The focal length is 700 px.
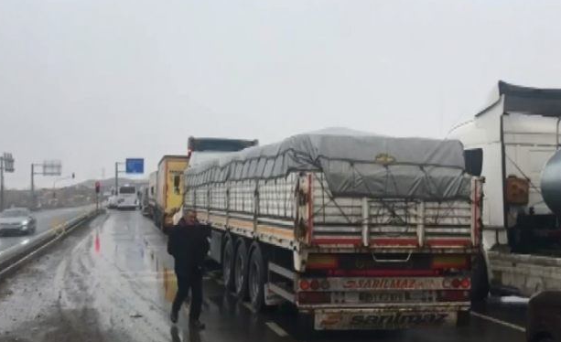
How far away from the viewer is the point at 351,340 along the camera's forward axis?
28.9 feet

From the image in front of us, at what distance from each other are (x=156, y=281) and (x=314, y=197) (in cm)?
766

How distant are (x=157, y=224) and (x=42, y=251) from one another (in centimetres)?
1504

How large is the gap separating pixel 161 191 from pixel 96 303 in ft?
66.5

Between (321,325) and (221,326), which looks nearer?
(321,325)

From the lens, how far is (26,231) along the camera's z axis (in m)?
34.1

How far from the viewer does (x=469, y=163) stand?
445 inches

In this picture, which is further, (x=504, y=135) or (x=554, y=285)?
(x=504, y=135)

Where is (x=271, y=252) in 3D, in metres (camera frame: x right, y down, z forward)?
(-0.13, 1.17, 10.01)

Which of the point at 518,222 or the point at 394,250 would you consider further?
the point at 518,222

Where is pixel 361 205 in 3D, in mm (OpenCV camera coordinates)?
(952, 406, 8249)

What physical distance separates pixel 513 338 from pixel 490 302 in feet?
11.1

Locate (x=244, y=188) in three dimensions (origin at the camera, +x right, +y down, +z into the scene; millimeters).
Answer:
(-582, 291, 11427)

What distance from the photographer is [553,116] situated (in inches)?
451

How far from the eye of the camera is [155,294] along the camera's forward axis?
12824 mm

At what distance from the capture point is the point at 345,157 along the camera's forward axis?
853 centimetres

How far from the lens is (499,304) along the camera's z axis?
1186 centimetres

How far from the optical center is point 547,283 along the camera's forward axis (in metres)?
9.22

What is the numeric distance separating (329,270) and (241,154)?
434cm

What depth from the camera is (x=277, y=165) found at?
9.51 metres

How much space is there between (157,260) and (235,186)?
804cm
